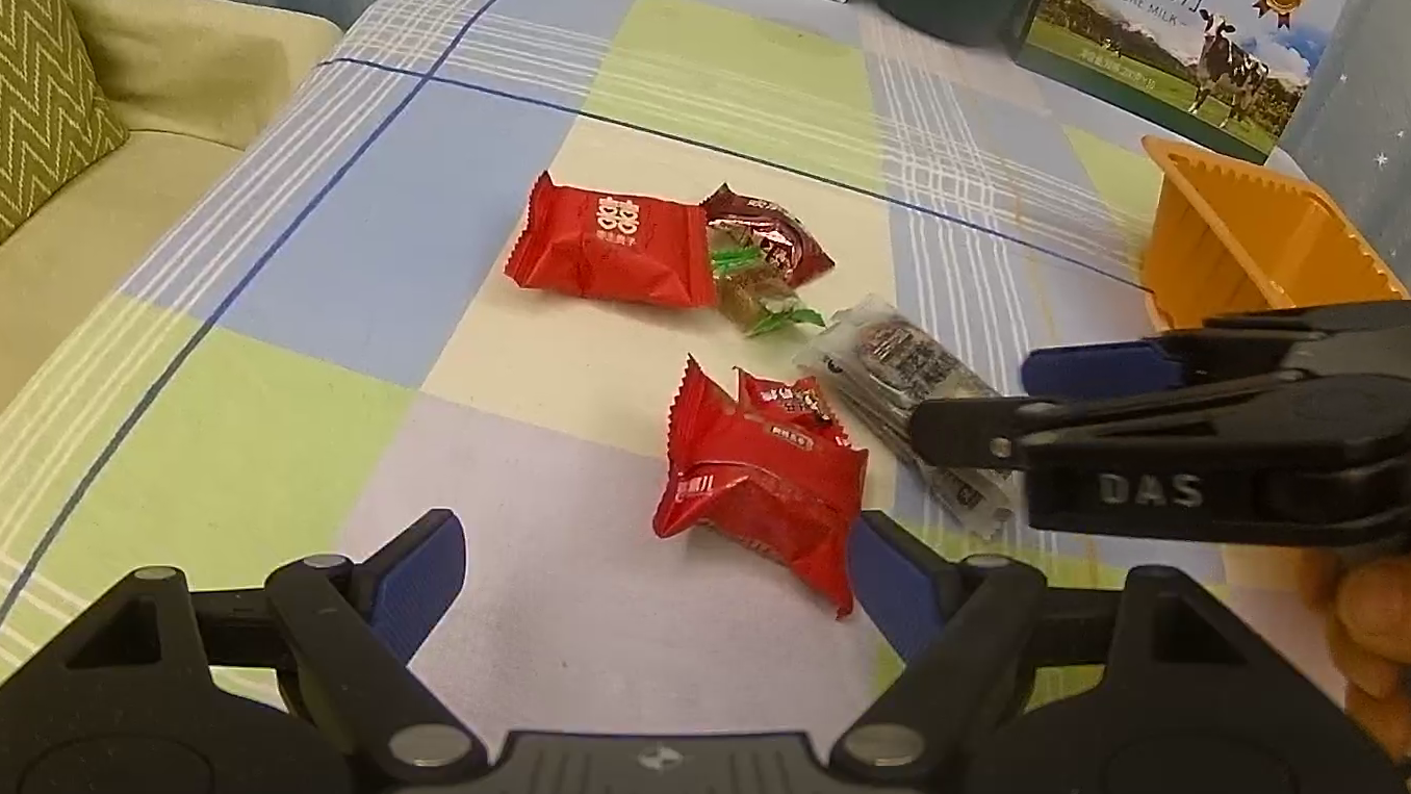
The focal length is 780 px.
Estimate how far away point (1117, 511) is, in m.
0.132
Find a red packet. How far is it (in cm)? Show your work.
Pixel: (600, 246)
Edge pixels: (524, 227), (709, 267)
Size in the image = √((709 − 524)² + (267 − 227)²) = 189 px
Actual size ≈ 6.4 cm
Depth = focal length × actual size / size in the image = 780 × 6.4 / 189 = 26.4 cm
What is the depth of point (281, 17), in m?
0.736
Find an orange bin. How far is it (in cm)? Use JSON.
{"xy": [1225, 246], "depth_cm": 26.2}
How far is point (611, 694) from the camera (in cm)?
17.0
